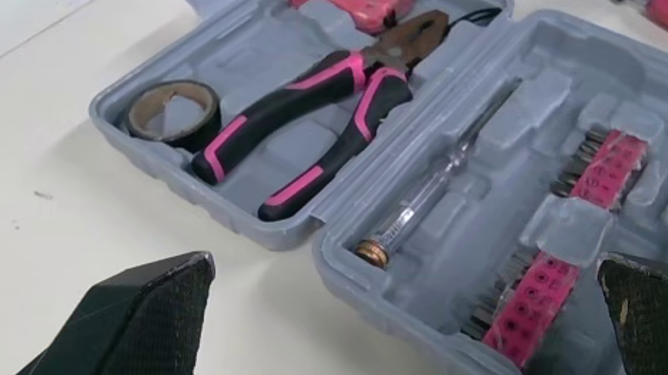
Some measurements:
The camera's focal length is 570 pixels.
Which direction, left or right, is a sideways-moving arm going if it passes over the tape roll before the pink bit strip?
Answer:
right
Discarding the one that sits higher in the picture, which of the pink bit strip or the tape roll is kept?
Answer:
the pink bit strip
If y coordinates were measured upward from the bottom edge of the photo, which of the pink bit strip or the tape roll would have the larger y?
Answer:
the tape roll
After turning the image a quarter turn counterclockwise, would the pink bit strip sit below or above the tape roll?
Answer:
above
